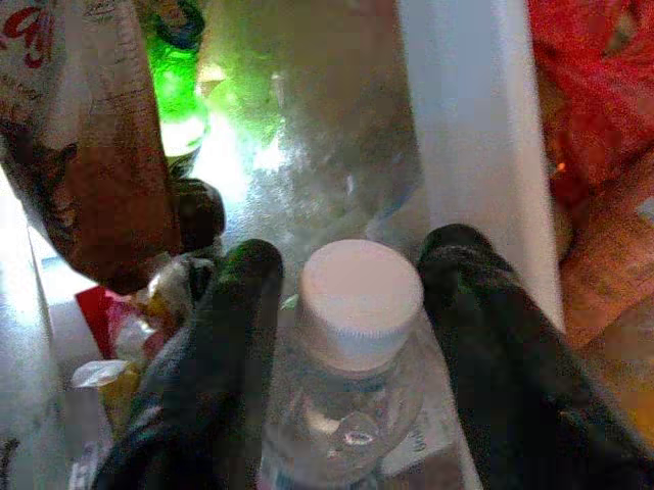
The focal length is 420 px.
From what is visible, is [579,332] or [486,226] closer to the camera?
[486,226]

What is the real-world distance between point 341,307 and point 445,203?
54 millimetres

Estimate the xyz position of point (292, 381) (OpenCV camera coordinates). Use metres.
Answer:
(-0.010, 0.036, 0.109)

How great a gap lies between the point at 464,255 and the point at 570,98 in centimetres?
16.4

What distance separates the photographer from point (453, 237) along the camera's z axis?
0.100m

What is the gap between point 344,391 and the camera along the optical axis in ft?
0.347

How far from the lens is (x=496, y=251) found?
0.098 meters

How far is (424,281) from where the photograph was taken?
3.79 inches

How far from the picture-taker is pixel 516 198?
0.309ft

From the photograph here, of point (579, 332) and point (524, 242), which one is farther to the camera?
point (579, 332)

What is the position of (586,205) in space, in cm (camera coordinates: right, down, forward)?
(14.7, -2.2, 23.8)

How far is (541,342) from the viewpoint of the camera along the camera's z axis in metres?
0.062

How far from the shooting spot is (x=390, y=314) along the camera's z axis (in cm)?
8.6

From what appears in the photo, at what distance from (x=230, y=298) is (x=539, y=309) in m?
0.055

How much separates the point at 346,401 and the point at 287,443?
0.082ft

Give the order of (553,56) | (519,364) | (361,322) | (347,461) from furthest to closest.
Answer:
(553,56) > (347,461) > (361,322) > (519,364)

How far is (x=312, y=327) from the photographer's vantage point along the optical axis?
0.088 meters

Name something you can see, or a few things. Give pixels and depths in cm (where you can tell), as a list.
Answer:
- brown packet (97, 174)
- green bottle (176, 83)
- white cap (360, 300): 8.8 cm
- clear water bottle (353, 409)
